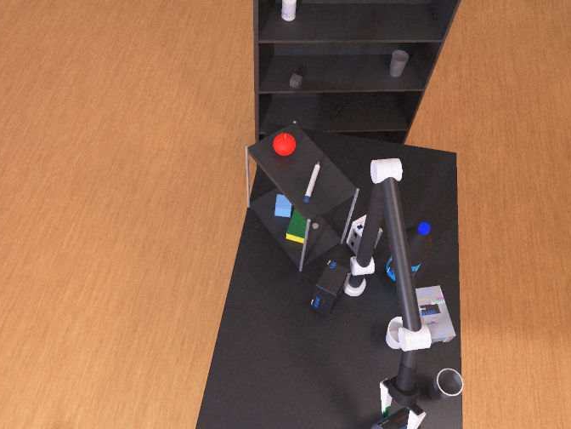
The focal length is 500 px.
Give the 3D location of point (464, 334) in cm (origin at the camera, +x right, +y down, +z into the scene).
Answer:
(81.7, 54.5, 223.7)

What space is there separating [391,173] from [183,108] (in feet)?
6.550

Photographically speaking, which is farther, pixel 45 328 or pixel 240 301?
pixel 45 328

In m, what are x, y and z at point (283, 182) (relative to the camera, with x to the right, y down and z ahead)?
(-0.005, -0.087, 1.351)

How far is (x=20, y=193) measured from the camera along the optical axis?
8.242 feet

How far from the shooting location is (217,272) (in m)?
2.340

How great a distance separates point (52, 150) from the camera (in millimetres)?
2655

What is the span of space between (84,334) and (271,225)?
109.4 centimetres

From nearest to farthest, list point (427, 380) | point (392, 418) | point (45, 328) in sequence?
1. point (392, 418)
2. point (427, 380)
3. point (45, 328)

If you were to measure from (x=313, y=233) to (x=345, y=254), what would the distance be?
0.125 metres

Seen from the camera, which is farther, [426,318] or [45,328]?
[45,328]

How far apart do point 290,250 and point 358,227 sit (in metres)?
0.234

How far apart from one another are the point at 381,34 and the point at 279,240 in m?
0.985

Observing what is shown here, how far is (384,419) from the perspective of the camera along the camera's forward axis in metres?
1.231

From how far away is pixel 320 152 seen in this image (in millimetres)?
1408

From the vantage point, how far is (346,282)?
1516 millimetres

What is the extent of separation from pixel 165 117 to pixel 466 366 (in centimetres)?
201.0

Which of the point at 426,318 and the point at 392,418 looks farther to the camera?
the point at 426,318

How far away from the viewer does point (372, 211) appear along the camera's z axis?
3.943 ft

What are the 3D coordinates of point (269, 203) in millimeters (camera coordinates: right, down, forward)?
(-52, -38, 1668)

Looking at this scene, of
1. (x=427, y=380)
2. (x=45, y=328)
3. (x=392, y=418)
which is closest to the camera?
(x=392, y=418)

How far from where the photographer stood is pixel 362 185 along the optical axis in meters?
1.744

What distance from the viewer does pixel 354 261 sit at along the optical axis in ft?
4.551
